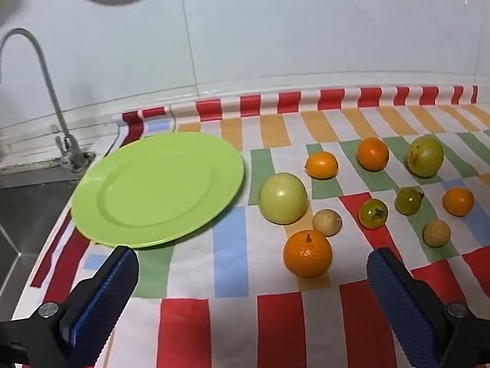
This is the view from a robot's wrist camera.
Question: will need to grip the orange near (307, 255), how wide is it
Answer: Approximately 0.040 m.

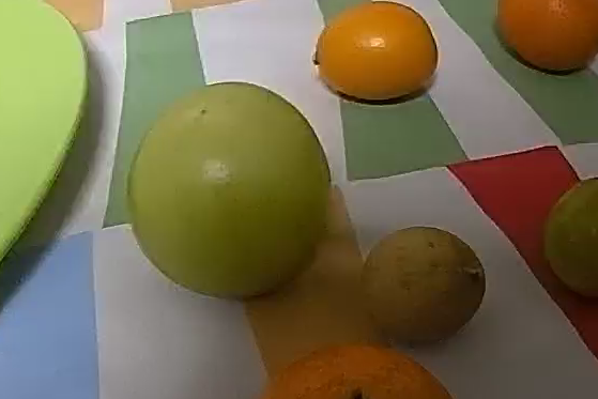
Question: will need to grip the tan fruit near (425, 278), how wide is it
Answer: Approximately 0.027 m.

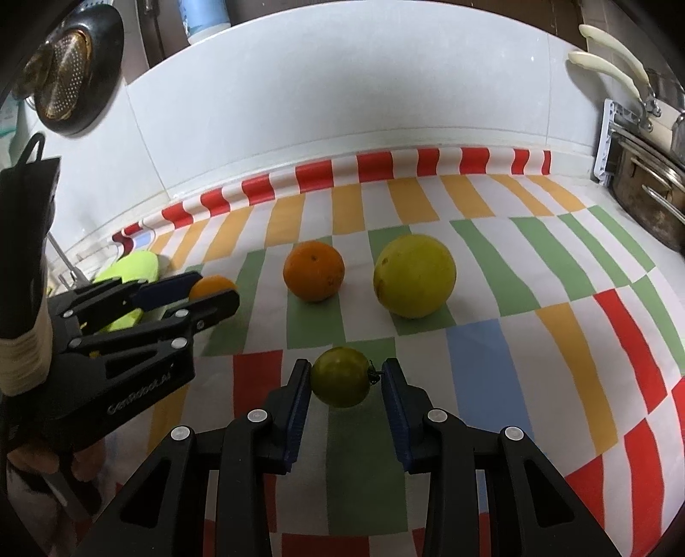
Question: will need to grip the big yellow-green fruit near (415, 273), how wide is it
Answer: Approximately 0.046 m.

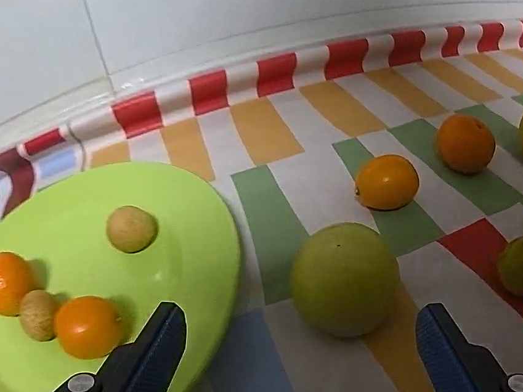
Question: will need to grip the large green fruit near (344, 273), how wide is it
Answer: Approximately 0.045 m.

